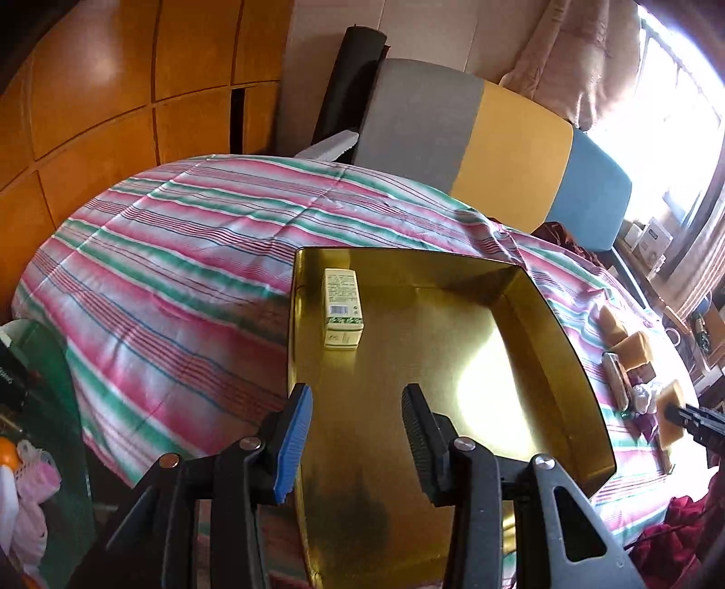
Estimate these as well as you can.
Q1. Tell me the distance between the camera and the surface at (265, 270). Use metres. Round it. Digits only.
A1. 0.30

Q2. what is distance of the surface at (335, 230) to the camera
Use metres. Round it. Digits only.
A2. 0.37

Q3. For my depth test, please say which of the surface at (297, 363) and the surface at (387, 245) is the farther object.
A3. surface at (387, 245)

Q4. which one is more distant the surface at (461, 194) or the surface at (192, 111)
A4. surface at (461, 194)

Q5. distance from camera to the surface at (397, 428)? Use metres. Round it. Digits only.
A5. 0.21

